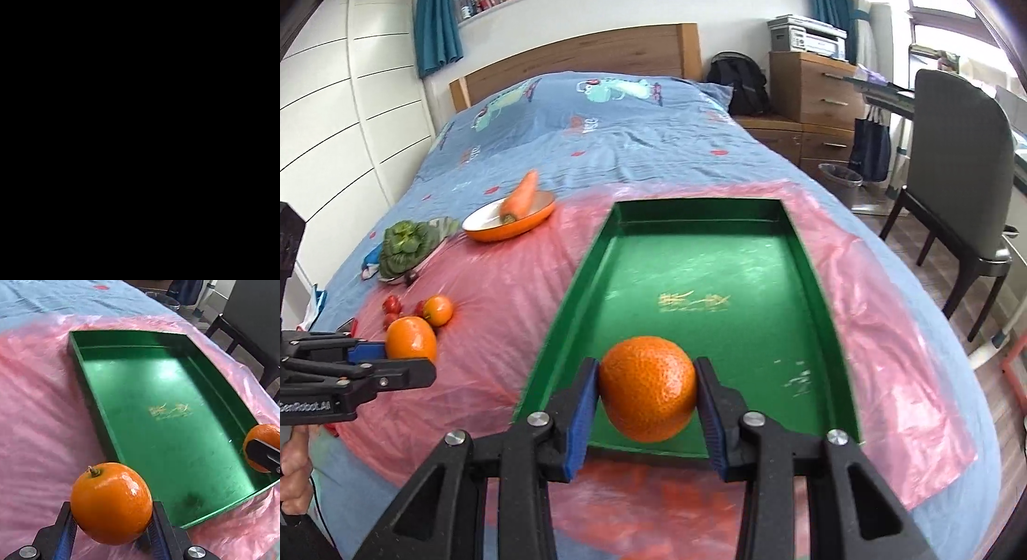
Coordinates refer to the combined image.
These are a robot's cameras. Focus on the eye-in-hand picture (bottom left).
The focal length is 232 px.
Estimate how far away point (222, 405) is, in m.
0.326
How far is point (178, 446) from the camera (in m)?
0.265
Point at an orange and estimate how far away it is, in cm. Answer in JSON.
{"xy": [111, 508], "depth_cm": 9.8}
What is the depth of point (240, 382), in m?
0.340
